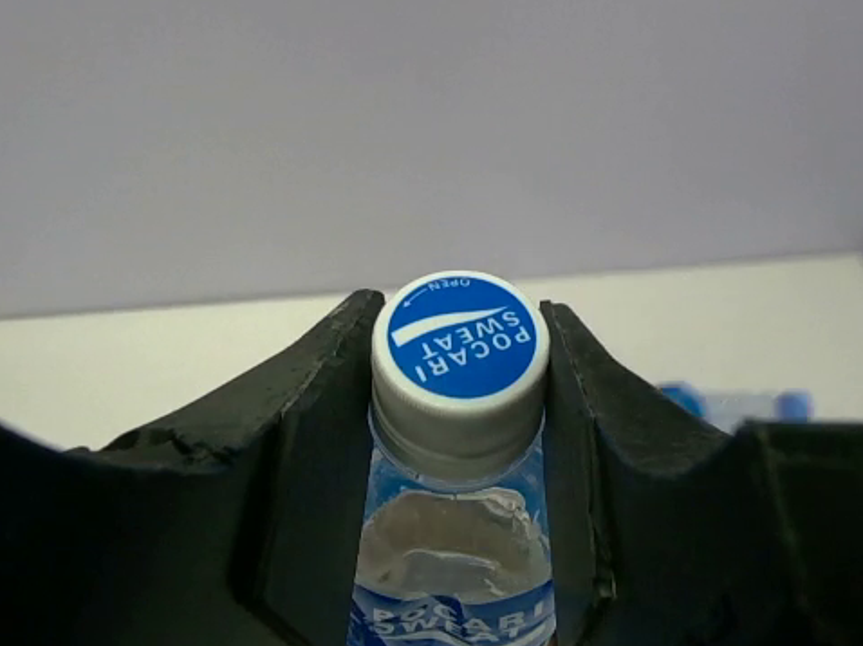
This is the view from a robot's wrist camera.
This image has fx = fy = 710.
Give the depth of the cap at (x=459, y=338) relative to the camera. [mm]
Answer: About 114 millimeters from the camera.
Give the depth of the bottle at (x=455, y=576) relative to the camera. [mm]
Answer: About 139 millimeters from the camera.
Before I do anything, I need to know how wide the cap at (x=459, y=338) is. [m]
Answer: It's about 0.026 meters across.
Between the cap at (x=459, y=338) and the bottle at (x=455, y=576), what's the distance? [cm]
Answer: Roughly 5.6 centimeters in a straight line.
